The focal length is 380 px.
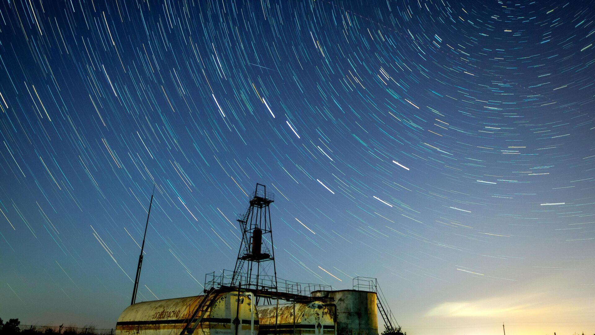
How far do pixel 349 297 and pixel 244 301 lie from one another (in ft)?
30.8

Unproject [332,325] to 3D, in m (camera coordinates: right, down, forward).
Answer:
(2.61, 11.91, 28.62)

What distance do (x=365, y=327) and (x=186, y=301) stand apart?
14149mm

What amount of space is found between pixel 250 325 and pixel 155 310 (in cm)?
706

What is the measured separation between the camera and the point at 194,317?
22.9m

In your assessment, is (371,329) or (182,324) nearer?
(182,324)

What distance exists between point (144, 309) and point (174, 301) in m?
3.40

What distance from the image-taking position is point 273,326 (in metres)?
27.8

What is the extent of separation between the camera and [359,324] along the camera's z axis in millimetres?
29891

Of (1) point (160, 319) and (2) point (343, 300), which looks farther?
(2) point (343, 300)

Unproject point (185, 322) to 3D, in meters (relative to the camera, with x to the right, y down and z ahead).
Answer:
(-6.82, 9.47, 23.17)

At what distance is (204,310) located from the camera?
74.9ft

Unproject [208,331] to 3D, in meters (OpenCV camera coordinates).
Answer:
(-5.24, 9.64, 22.38)

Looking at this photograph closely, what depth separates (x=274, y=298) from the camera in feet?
91.9

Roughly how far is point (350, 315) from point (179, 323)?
13.3m

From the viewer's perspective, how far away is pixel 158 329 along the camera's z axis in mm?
25250

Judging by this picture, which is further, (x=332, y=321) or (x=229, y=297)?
(x=332, y=321)

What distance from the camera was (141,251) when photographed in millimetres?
37062

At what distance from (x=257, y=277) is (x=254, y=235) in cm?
423

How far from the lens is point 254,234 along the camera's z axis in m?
38.5

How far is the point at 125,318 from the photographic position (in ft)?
95.9
